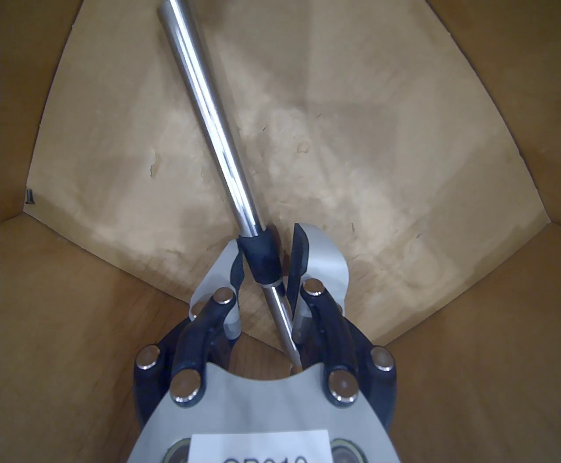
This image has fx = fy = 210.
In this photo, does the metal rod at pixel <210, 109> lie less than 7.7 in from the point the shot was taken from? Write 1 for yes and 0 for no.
1
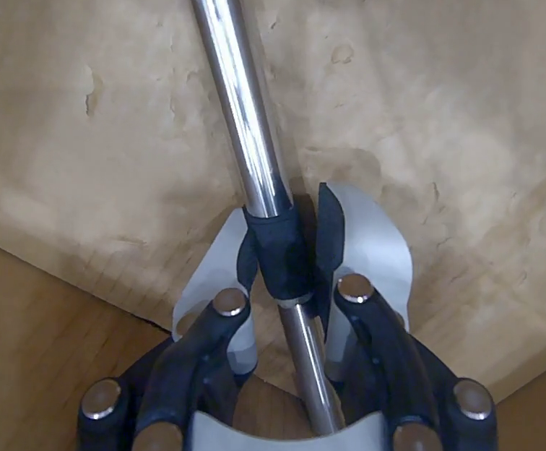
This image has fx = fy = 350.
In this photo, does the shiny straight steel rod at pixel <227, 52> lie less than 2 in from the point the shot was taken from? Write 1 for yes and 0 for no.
0
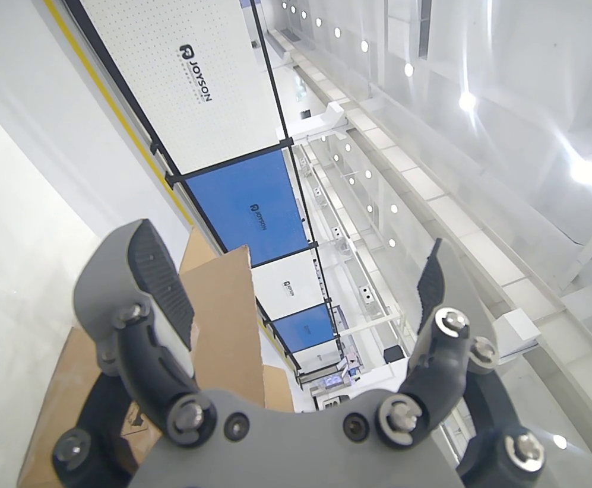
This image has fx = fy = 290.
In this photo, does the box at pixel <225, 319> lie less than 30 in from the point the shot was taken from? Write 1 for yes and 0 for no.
1
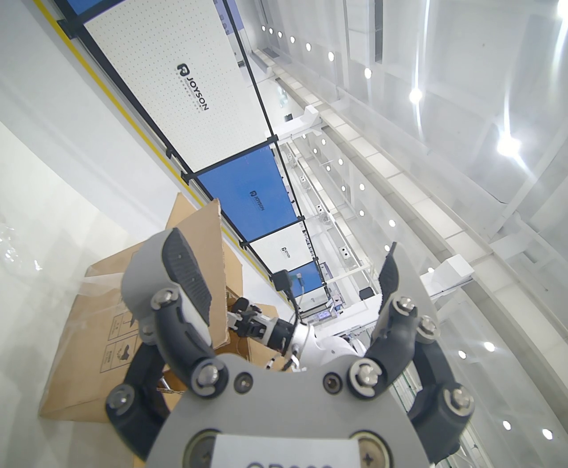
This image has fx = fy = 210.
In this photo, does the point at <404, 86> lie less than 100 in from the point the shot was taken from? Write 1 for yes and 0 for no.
0
